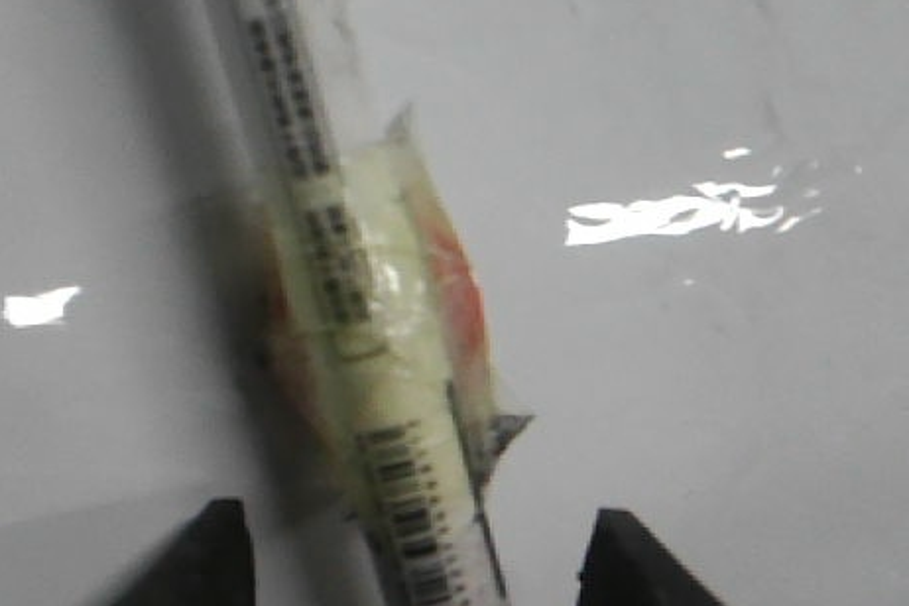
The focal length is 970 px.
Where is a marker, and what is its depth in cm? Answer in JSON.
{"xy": [357, 278], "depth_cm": 10.9}
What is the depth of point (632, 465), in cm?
16.1
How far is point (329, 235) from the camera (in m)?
0.109
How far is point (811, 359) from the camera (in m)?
0.178
